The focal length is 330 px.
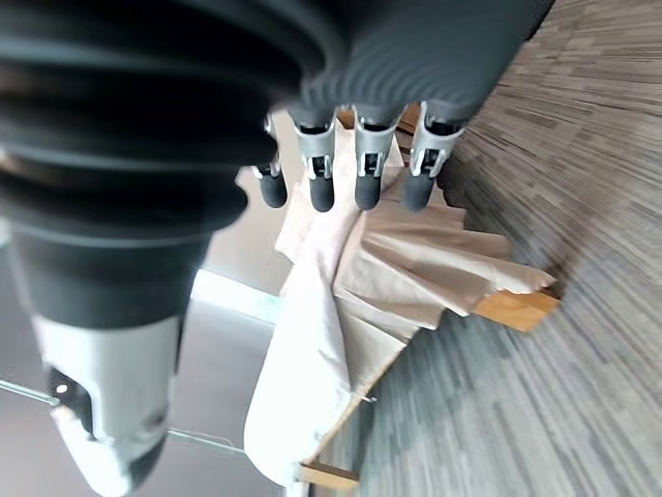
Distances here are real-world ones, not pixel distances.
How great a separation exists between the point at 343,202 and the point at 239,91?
863mm

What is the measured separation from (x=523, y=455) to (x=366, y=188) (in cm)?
89.3

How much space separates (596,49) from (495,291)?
2.920 feet

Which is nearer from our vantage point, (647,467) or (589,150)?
(647,467)

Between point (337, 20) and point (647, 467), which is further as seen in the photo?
point (647, 467)

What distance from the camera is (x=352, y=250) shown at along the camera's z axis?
0.84 metres

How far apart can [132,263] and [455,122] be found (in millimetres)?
106

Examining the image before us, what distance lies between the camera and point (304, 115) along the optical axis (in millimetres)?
126

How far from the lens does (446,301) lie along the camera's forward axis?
2.558ft

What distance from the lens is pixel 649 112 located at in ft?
2.54

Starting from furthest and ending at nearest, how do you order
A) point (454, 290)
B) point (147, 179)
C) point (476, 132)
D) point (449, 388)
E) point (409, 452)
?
point (476, 132) → point (409, 452) → point (449, 388) → point (454, 290) → point (147, 179)

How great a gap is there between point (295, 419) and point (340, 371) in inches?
13.30

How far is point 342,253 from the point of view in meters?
0.88

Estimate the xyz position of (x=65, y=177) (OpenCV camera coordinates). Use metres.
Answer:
(-0.042, -0.014, 0.055)

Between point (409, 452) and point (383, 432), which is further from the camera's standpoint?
point (383, 432)

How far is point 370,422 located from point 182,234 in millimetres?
1645

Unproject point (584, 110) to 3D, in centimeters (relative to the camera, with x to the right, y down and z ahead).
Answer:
(80.8, -45.9, 97.6)

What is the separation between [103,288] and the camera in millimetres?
64

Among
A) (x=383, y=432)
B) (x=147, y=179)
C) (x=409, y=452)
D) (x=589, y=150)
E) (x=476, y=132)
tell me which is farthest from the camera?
(x=476, y=132)

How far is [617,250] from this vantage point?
0.73 metres

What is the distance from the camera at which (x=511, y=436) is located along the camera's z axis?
31.87 inches

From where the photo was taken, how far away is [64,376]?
2.91 inches

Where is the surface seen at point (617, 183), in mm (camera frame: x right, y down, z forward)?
(736, -194, 794)
